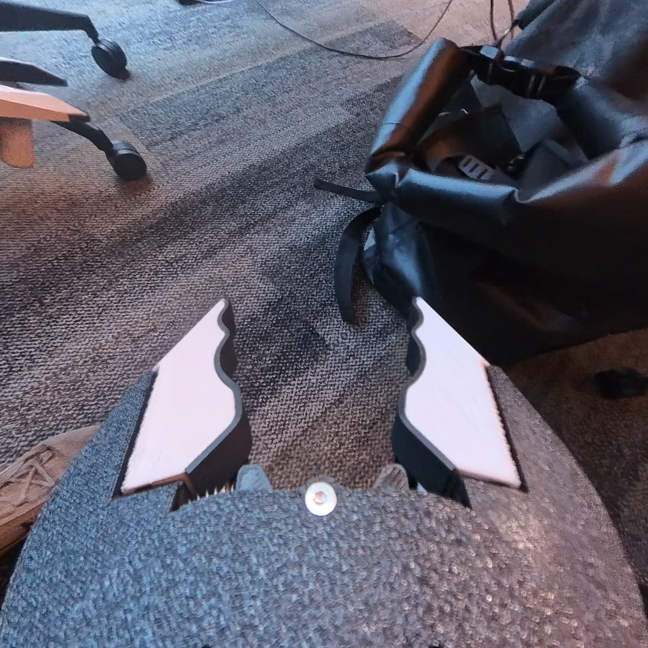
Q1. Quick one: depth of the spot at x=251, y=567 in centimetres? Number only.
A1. 4.3

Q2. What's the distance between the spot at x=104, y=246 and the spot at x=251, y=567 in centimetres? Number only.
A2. 64.2

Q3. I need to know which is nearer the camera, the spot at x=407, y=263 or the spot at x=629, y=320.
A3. spot at x=629, y=320

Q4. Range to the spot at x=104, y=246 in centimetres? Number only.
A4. 51.1

